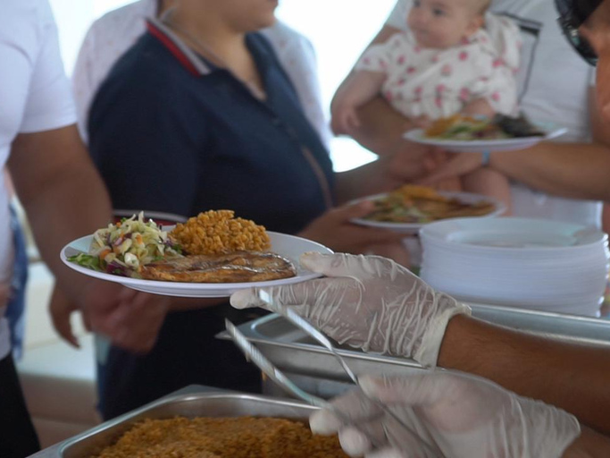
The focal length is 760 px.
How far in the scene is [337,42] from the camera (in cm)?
268

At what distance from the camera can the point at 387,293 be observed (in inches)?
34.5

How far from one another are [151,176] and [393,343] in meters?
0.91

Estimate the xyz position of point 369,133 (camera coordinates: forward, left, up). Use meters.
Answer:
(2.23, -0.19, 0.28)

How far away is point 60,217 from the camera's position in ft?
4.60

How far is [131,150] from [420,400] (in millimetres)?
1149

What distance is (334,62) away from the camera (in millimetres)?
2674

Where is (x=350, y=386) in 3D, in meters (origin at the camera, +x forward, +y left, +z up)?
(0.96, -0.06, -0.20)

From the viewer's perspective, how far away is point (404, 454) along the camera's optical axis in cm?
61

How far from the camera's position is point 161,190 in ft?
5.38

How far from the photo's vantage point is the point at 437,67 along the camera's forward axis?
2151 mm

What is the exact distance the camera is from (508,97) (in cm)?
206

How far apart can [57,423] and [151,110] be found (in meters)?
1.45

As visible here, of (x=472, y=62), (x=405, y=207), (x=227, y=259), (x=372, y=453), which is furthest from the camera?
(x=472, y=62)

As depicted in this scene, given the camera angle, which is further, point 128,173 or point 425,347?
point 128,173

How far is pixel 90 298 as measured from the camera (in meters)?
1.34

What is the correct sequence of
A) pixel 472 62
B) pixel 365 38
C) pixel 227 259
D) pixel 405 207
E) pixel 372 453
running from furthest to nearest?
pixel 365 38
pixel 472 62
pixel 405 207
pixel 227 259
pixel 372 453

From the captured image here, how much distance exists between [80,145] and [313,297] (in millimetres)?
792

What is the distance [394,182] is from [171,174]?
641 mm

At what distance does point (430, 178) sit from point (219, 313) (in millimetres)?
739

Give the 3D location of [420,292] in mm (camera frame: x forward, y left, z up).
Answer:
(890, -136, -74)

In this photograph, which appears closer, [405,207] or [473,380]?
[473,380]

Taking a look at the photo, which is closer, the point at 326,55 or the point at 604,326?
the point at 604,326
